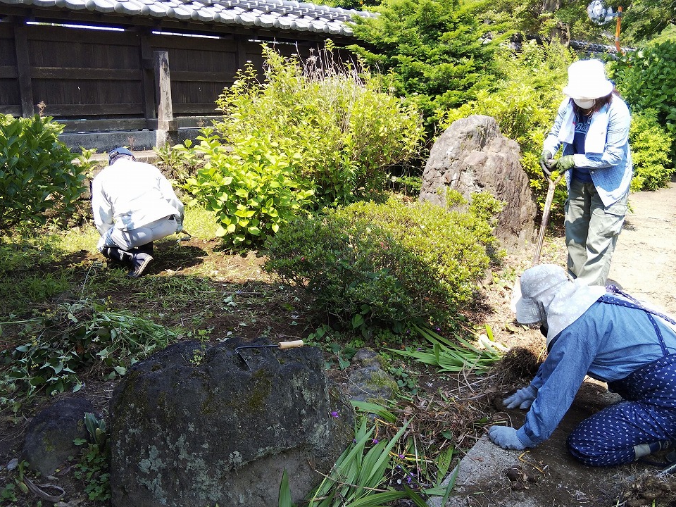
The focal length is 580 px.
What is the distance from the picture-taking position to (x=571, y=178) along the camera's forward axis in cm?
485

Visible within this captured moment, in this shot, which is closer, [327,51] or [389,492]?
[389,492]

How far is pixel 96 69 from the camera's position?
8.83m

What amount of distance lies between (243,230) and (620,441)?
4.20 m

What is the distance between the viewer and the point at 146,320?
13.7ft

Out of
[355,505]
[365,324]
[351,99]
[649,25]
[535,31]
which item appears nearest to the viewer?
[355,505]

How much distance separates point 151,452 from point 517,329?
3172mm

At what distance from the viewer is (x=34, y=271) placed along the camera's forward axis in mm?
5377

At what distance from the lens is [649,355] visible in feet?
9.24

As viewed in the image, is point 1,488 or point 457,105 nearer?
point 1,488

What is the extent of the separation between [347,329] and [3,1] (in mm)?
6198

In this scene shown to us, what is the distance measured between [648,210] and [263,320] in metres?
6.74

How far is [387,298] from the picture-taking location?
402 centimetres

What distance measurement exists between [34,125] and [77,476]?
2.67m

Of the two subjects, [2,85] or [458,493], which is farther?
[2,85]

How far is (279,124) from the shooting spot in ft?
23.8

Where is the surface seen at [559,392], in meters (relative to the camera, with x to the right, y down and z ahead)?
(1.07, 0.67, 2.73)

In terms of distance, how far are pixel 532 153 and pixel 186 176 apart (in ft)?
15.3

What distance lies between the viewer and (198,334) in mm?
4226

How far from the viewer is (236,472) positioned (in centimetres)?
255

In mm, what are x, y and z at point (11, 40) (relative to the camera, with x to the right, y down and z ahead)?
(-4374, -2865, 8124)

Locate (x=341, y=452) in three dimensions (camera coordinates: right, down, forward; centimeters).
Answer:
(2, 97, 283)

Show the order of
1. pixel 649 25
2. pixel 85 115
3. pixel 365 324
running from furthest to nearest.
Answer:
1. pixel 649 25
2. pixel 85 115
3. pixel 365 324
